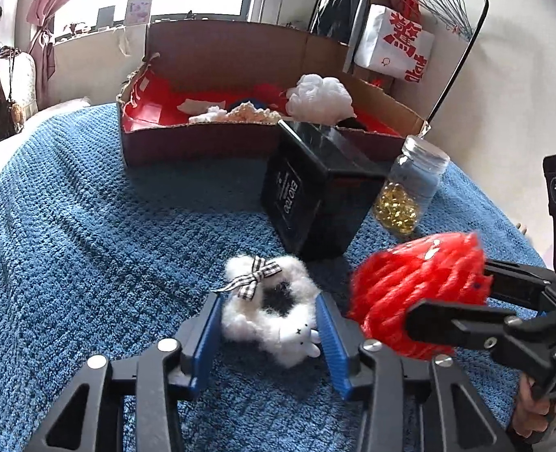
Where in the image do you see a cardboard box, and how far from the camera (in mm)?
(195, 143), 196 mm

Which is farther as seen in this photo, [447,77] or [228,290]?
[447,77]

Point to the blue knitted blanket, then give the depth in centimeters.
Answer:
(86, 258), 12.0 centimeters

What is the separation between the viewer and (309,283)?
0.12 meters

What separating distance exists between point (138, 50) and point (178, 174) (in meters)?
1.78

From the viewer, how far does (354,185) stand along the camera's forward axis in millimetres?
124

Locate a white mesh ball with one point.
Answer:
(319, 97)

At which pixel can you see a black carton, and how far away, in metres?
[310,197], 0.130 metres

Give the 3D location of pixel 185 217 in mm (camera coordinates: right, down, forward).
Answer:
(-63, -6, 163)

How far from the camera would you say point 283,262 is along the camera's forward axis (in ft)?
0.42

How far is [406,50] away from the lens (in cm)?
78.9

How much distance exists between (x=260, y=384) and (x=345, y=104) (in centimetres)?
32.2

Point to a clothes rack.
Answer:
(431,13)

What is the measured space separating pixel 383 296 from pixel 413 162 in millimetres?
120

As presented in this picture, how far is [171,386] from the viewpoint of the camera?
0.192 feet

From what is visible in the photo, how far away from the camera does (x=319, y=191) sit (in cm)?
12.2

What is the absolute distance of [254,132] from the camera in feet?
0.68

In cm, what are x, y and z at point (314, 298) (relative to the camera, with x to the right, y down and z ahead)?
(1.8, 3.6, 12.0)

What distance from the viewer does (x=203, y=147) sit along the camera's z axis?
0.667ft

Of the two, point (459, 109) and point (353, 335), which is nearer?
point (353, 335)

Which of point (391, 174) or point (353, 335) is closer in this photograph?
point (353, 335)

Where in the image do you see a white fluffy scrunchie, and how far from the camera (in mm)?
(256, 319), 108 mm
